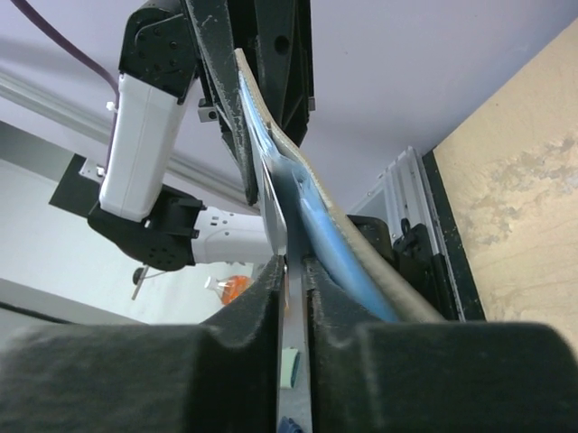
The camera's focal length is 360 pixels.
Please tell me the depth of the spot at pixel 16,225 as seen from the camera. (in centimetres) 253.3 centimeters
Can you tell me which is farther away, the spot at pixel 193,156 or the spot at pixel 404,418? The spot at pixel 193,156
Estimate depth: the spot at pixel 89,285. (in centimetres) 254.4 centimeters
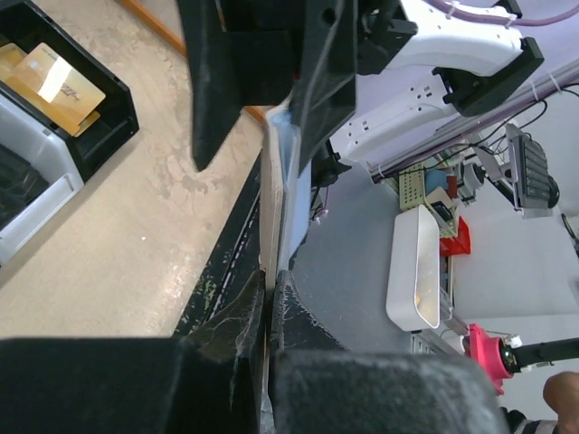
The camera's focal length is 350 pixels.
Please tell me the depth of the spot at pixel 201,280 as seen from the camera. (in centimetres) 51.4 centimeters
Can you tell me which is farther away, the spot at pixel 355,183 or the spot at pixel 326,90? The spot at pixel 355,183
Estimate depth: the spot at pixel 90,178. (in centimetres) 45.1 centimeters
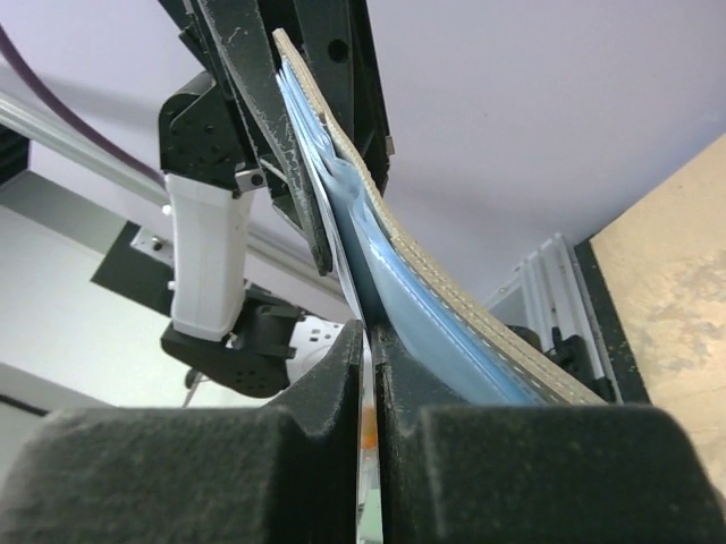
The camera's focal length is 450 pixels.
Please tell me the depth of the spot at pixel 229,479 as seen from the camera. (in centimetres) 3.1 centimeters
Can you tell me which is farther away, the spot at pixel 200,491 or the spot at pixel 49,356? The spot at pixel 49,356
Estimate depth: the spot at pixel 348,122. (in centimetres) 16.7 centimeters
